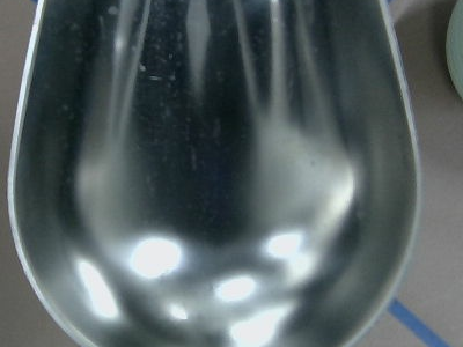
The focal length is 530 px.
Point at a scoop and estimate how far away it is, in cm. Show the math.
Position in the image: (214, 186)
Opposite edges: (9, 189), (417, 189)
Apparent size = 417 - 9 = 408 px
Actual size ≈ 9.9 cm
Depth = focal length · actual size / apparent size = 530 · 9.9 / 408 = 12.9 cm
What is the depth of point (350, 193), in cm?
13.6
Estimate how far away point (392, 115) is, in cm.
13.5
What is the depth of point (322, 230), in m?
0.13
